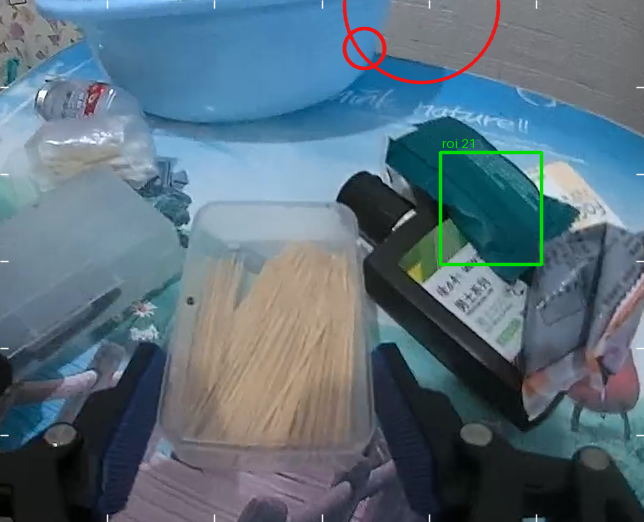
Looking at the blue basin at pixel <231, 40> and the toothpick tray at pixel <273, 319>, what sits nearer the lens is the toothpick tray.
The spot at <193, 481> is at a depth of 12 centimetres.
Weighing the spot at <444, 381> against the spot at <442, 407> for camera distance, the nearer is the spot at <442, 407>.
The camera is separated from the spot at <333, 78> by 23 centimetres.
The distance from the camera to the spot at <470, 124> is 25 centimetres.
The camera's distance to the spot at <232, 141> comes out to 23 centimetres.
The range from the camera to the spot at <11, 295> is 12 centimetres.
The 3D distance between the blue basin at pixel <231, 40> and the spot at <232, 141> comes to 7 centimetres.
